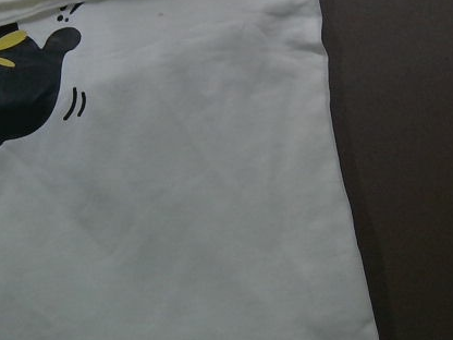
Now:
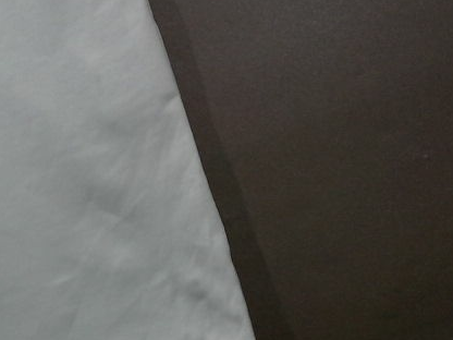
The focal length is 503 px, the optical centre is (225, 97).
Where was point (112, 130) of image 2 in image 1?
[317, 332]
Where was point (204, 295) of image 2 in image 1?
out of view
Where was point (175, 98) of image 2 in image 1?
[371, 323]
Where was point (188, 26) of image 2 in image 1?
[385, 257]
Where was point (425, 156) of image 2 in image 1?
out of view
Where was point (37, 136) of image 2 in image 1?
[256, 320]
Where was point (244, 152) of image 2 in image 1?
out of view
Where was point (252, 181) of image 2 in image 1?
out of view
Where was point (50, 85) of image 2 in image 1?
[268, 279]
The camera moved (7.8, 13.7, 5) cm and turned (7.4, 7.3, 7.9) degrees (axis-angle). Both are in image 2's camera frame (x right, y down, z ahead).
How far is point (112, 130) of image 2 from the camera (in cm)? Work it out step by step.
Same point in image 1: (317, 332)
Lens distortion: small
Corrected for the turn = (317, 332) rotated by (-7.4, -7.3, -7.9) degrees = (294, 399)
Parallax in y = 399 - 130 = 269 px
Pixels from centre = 399 - 97 = 302 px
Depth = (focal length × move down - pixels from centre × move ahead) / parallax = (503 × 13.7 - 302 × 5) / 269 = (6891.1 - 1510) / 269 = 5381.1 / 269 = 20.0 cm
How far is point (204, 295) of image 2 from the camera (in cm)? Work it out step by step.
Same point in image 1: out of view, so can't triangulate
Depth ≈ 17.5 cm
